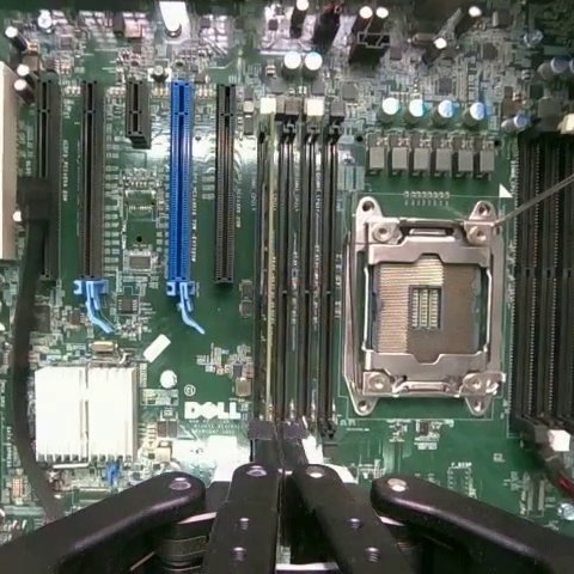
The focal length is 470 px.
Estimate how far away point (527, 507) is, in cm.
23.0
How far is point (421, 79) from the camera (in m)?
0.22
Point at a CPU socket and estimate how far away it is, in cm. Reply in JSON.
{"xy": [423, 278], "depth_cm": 22.2}
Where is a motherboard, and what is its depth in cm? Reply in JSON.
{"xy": [284, 182], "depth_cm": 22.0}
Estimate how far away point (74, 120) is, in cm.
21.9
